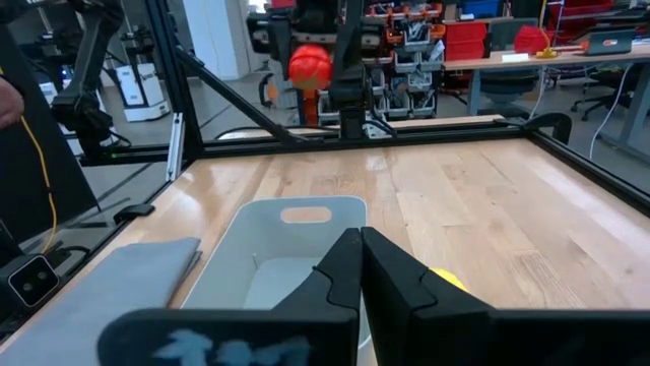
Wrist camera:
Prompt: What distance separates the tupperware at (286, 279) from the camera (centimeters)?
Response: 37.0cm

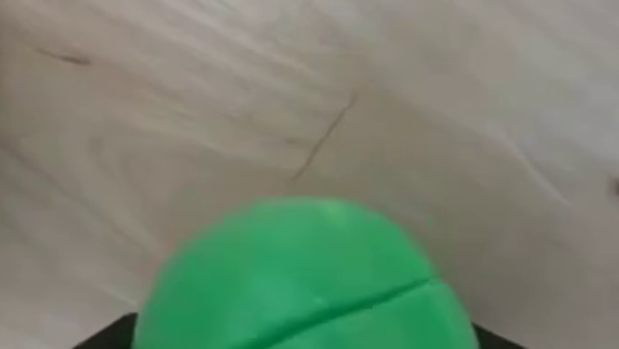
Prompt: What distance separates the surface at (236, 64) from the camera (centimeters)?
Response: 11.2cm

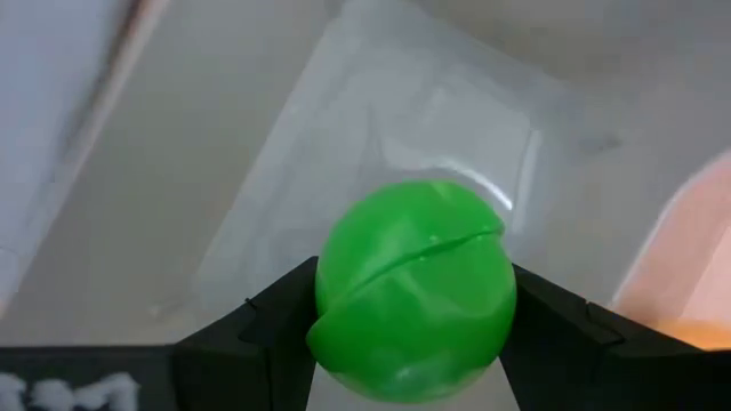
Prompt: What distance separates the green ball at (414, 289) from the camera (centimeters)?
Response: 7.2cm

